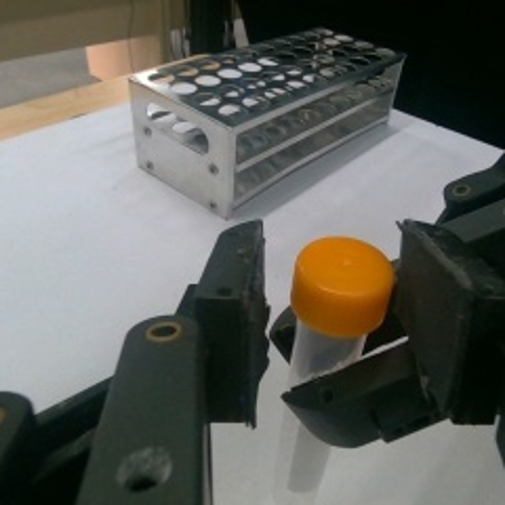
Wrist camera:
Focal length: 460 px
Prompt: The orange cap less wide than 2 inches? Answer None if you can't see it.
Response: Yep.

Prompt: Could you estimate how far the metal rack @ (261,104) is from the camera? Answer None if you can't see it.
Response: Approximately 12.4 inches.

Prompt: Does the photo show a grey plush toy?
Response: Nope.

